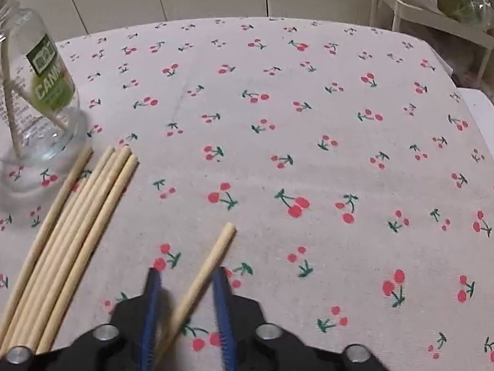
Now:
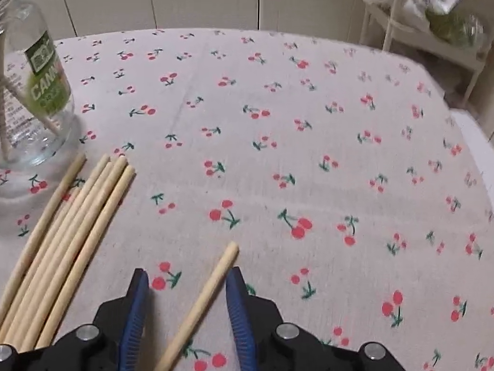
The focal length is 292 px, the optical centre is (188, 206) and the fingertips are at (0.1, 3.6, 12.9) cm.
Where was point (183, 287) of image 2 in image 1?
[182, 267]
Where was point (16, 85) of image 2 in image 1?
[21, 86]
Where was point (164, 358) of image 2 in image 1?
[163, 336]
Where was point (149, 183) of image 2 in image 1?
[151, 171]
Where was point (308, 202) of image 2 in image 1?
[306, 182]
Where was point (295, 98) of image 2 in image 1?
[294, 81]
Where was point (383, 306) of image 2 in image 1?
[384, 285]
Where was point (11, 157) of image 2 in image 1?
[23, 154]
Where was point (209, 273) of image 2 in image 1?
[206, 254]
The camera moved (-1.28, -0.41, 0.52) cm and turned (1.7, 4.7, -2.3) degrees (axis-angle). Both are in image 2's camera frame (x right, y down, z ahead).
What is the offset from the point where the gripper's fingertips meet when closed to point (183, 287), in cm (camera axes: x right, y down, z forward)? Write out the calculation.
Same point in image 1: (182, 267)
Lens distortion: small
Without the rotation = (182, 267) rotated by (-1.7, -4.7, 2.3) degrees = (155, 276)
Parallax in x = 155 − 183 = -28 px
Pixels from centre = 155 − 188 = -33 px
Depth = (focal length × move right − pixels from centre × move ahead) ÷ parallax = (292 × (-1.28) − (-33) × 0.52) ÷ (-28) = (-373.76 − (-17.16)) ÷ (-28) = -356.6 ÷ (-28) = 12.7 cm
Right of the camera = (x − centre x) × depth ÷ focal length = (183 − 188) × 12.7 ÷ 292 = -0.2 cm
Down from the camera = (y − centre y) × depth ÷ focal length = (287 − 206) × 12.7 ÷ 292 = 3.5 cm
Offset = (right, down, depth) − fingertips = (-0.2, 3.5, 12.7) − (0.1, 3.6, 12.9) = (-0.3, -0.1, -0.2) cm
Between the fingers? yes
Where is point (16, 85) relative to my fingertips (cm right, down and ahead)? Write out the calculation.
Same point in image 1: (21, 86)
Lens distortion: large, but it mostly cancels out here
Without the rotation = (21, 86) rotated by (-1.7, -4.7, 2.3) degrees = (-5, 83)
Parallax in x = -5 − 16 = -21 px
Pixels from centre = -5 − 188 = -193 px
Depth = (focal length × move right − pixels from centre × move ahead) ÷ parallax = (292 × (-1.28) − (-193) × 0.52) ÷ (-21) = (-373.76 − (-100.36)) ÷ (-21) = -273.4 ÷ (-21) = 13.0 cm
Right of the camera ≈ -9.5 cm
Down from the camera ≈ -6.7 cm
Offset = (right, down, depth) − fingertips = (-9.5, -6.7, 13.0) − (0.1, 3.6, 12.9) = (-9.6, -10.3, 0.1) cm
Between the fingers? no
